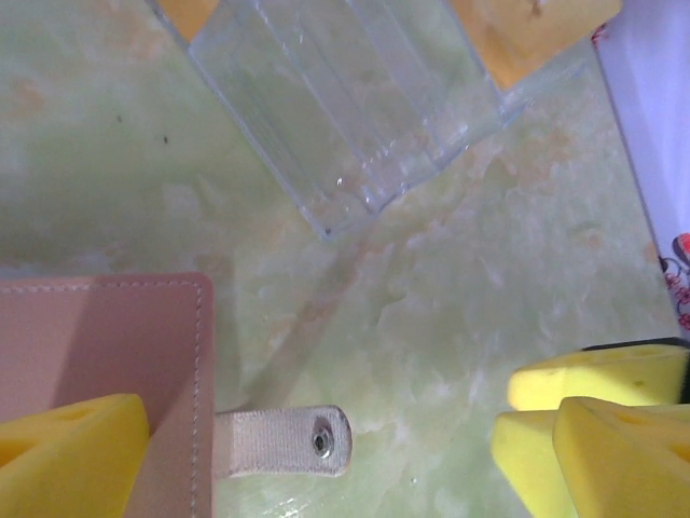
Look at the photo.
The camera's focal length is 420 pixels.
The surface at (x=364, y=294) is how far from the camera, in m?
0.205 m

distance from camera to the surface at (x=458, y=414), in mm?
227 mm

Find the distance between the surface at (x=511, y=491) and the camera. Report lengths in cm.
24.0 cm

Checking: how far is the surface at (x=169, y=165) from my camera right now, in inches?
6.3 in

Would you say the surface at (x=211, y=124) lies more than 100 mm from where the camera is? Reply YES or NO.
YES

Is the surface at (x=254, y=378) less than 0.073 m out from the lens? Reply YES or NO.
NO

